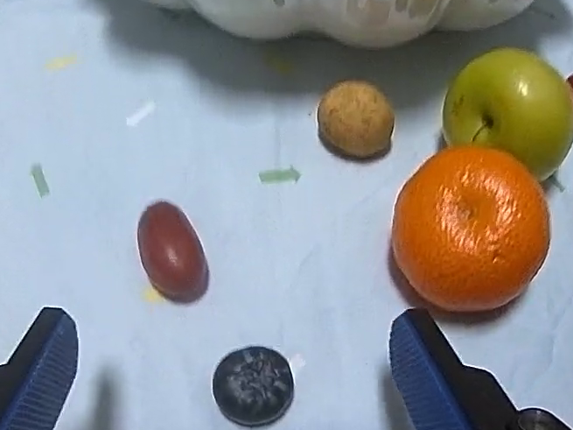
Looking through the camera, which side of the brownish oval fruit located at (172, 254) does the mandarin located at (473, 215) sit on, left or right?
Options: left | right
right
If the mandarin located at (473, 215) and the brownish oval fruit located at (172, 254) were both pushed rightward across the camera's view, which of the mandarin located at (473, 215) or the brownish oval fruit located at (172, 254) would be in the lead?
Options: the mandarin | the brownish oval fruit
the mandarin
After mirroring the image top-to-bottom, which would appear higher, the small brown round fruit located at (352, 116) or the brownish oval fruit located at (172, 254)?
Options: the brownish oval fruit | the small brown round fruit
the brownish oval fruit
